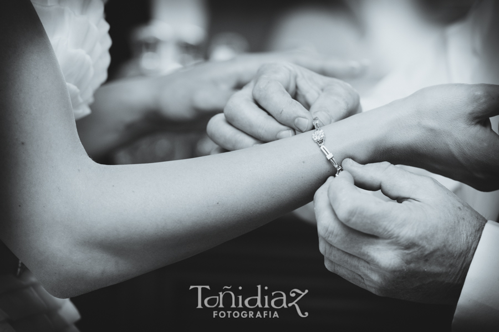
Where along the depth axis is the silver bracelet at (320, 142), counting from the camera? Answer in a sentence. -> From the lens, the silver bracelet at (320, 142) is about 34.8 centimetres away.
